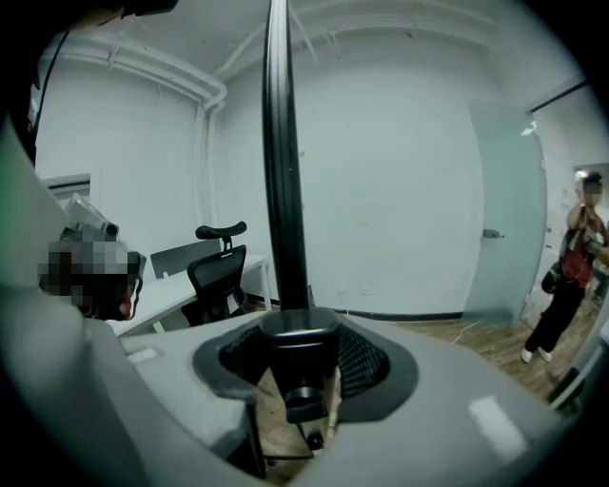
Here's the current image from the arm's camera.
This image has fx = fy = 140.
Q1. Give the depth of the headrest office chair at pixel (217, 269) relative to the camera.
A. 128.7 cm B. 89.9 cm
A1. B

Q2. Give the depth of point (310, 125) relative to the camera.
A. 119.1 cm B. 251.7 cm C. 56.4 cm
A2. A

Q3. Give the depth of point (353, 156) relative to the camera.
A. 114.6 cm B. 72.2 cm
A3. A

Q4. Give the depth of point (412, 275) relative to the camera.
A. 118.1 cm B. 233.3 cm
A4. A

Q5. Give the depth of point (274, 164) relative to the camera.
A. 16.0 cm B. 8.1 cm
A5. B

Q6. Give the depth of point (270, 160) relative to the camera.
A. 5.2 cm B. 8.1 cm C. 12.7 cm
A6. B

